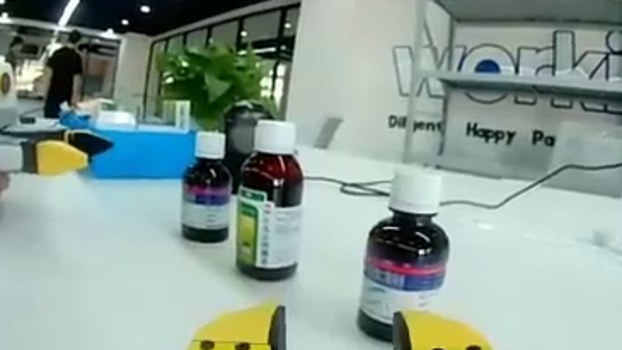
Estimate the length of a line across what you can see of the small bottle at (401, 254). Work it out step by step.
True size ≈ 4.3 cm
Edge pixels: (367, 248), (445, 262)
Size in pixels = √((445 − 367)² + (262 − 248)²) = 79 px
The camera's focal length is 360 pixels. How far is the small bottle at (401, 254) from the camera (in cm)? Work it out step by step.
Depth = focal length × true size / size in pixels = 360 × 4.3 / 79 = 19.6 cm
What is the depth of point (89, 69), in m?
5.152
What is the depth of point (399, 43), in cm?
309.1
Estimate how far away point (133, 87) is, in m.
5.745
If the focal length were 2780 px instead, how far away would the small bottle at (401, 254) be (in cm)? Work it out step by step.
Depth = focal length × true size / size in pixels = 2780 × 4.3 / 79 = 151.3 cm
